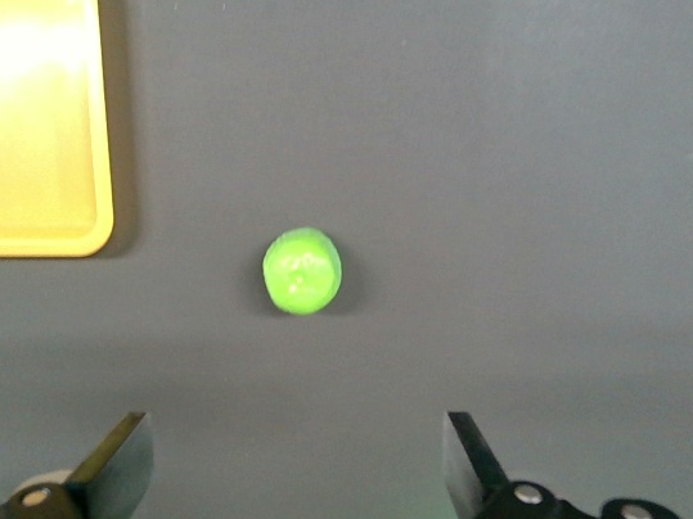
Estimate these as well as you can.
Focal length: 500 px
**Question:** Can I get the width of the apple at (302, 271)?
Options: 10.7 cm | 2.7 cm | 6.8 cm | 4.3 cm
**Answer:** 6.8 cm

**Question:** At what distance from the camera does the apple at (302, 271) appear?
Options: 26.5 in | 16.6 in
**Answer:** 16.6 in

